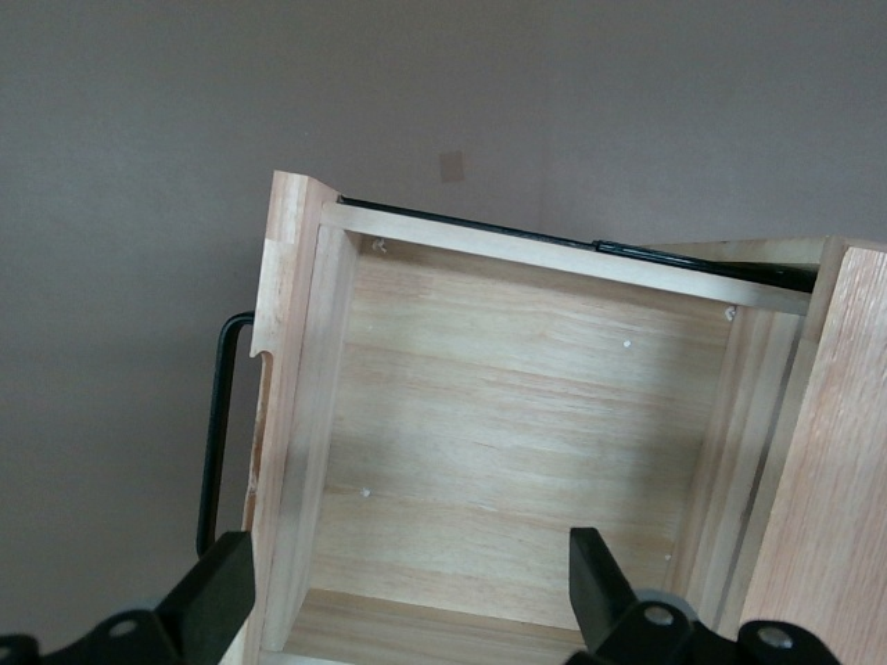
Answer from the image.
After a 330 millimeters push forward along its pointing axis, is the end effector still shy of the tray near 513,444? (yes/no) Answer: No
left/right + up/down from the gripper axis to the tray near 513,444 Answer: 60 millimeters right, then 57 millimeters down
